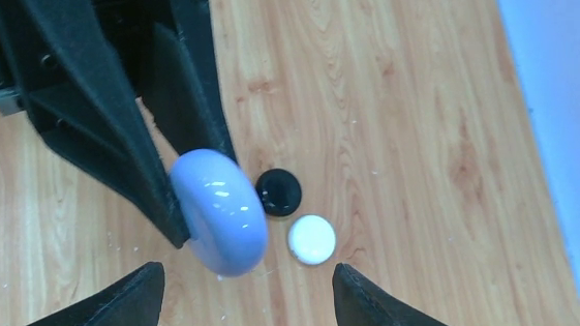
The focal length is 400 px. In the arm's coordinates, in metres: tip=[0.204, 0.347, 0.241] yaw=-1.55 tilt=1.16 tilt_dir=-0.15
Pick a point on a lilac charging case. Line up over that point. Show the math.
Lilac charging case: at (220, 203)
Where the gripper would land: (247, 273)
Gap right in the image ≈ -0.017 m
Gap up in the image ≈ 0.019 m
Image right, in the arm's axes = (cos(yaw), sin(yaw)) = (cos(-1.55), sin(-1.55)) = (0.021, -1.000)
Image up, in the arm's axes = (-sin(yaw), cos(yaw)) = (1.000, 0.021)
Move = gap right * image right + gap up * image up = -0.017 * (0.021, -1.000) + 0.019 * (1.000, 0.021) = (0.019, 0.017) m
Target = tip + move = (0.204, 0.347) + (0.019, 0.017) = (0.223, 0.364) m
Length of the move = sqrt(0.019^2 + 0.017^2) = 0.025 m
Lined up already (within 0.02 m)? 0.025 >= 0.02, so no
